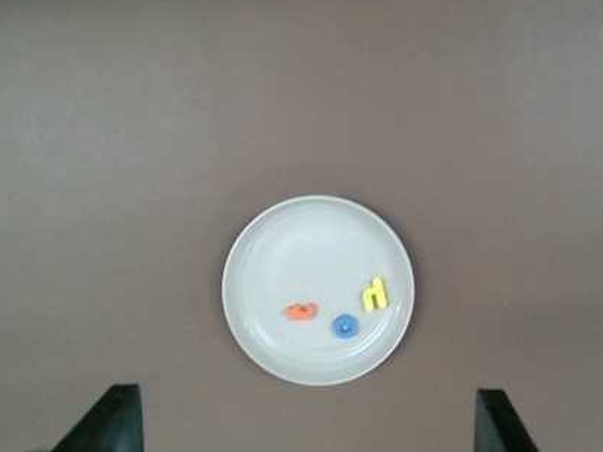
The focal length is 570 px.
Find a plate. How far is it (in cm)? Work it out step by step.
Position in the image: (320, 288)
Edge pixels: (223, 301), (412, 280)
Span in pixels = √((412 - 223)² + (301 - 280)²) = 190 px
True span ≈ 19.8 cm
Distance = focal length · true span / span in pixels = 570 · 19.8 / 190 = 59.4 cm
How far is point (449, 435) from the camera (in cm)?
61.5
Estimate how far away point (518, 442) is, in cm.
11.9
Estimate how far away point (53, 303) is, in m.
0.616
